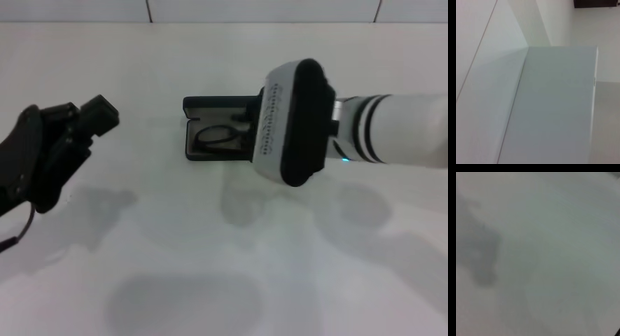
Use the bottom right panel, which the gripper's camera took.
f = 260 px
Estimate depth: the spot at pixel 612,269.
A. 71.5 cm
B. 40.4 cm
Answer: B
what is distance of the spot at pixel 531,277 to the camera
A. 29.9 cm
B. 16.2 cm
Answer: A
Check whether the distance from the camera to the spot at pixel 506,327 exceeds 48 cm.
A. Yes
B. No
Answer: B
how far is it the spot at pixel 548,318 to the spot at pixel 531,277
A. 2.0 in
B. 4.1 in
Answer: A
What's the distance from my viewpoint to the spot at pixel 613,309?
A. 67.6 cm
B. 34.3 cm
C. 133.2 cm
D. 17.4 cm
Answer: B
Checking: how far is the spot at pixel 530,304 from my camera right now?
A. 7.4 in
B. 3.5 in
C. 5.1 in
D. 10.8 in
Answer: D
